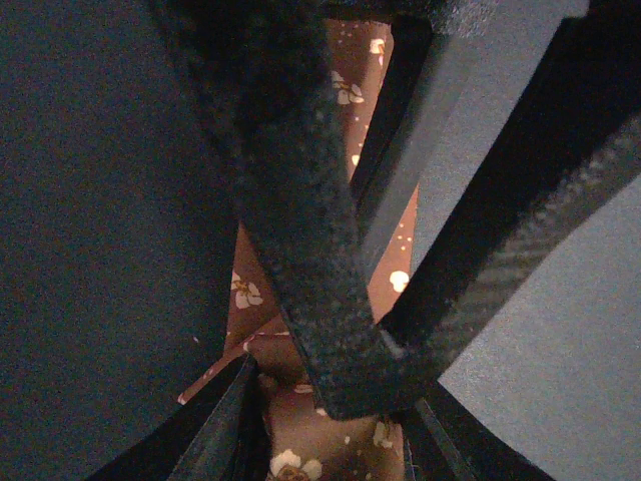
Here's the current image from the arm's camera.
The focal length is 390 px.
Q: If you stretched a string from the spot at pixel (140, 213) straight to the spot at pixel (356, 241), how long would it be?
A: Estimated: 0.084 m.
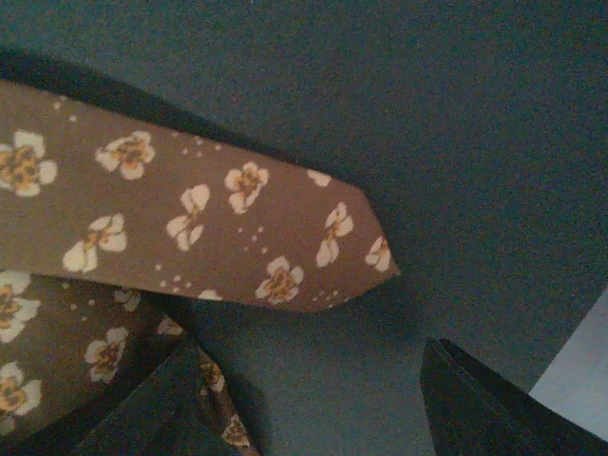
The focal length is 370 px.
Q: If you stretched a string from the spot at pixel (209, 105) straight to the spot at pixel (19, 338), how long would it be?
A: Estimated: 0.056 m.
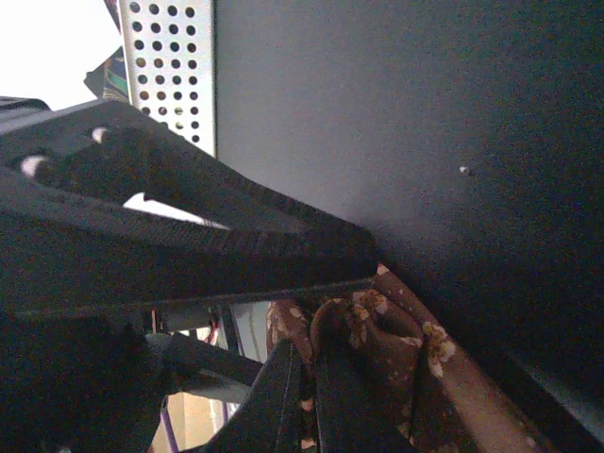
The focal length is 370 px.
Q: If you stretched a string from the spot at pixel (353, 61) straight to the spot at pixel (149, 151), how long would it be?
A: Estimated: 0.064 m.
